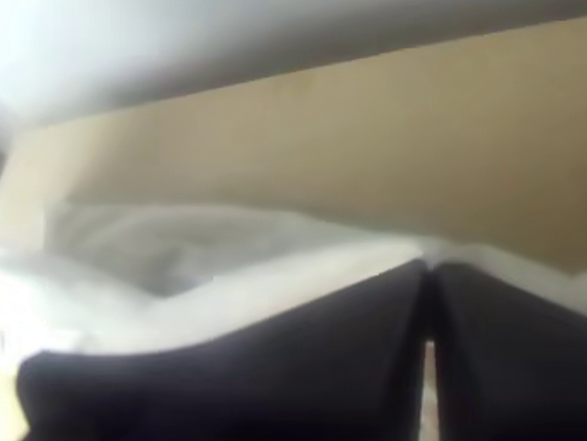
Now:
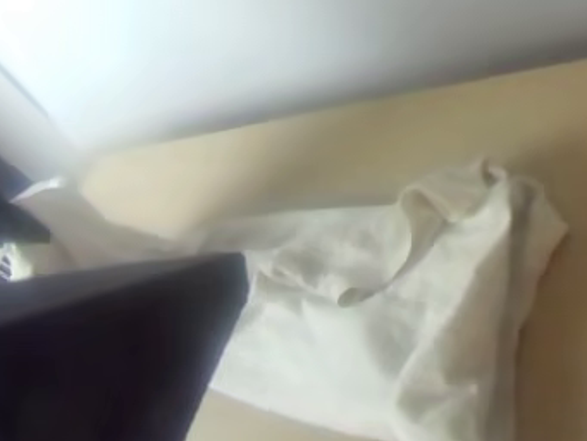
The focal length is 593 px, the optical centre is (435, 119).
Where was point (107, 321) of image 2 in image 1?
on the gripper
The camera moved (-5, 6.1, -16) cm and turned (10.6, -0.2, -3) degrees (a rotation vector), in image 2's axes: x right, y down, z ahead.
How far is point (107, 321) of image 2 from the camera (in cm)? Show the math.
Match in image 1: it moves with the camera, so can't triangulate
Estimated depth ≈ 6.4 cm
